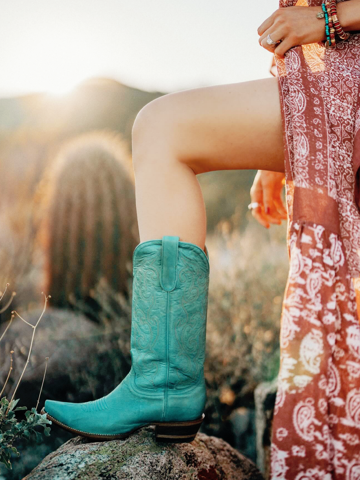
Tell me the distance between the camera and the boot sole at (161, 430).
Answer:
1143 millimetres.
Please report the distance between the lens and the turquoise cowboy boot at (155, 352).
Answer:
1133 millimetres.
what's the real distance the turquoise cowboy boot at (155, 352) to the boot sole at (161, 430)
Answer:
150 millimetres.
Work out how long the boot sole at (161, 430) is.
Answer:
295 millimetres.
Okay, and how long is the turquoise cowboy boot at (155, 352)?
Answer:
384 millimetres.
